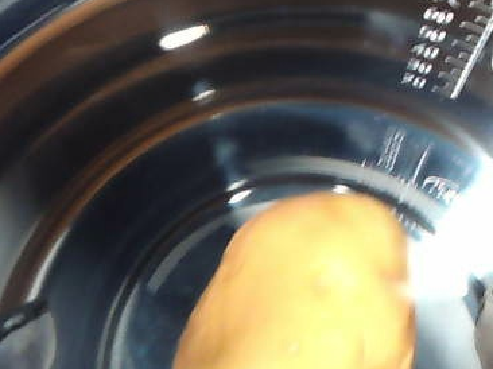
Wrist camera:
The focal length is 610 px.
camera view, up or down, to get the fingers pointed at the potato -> down
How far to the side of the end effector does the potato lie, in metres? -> 0.006 right
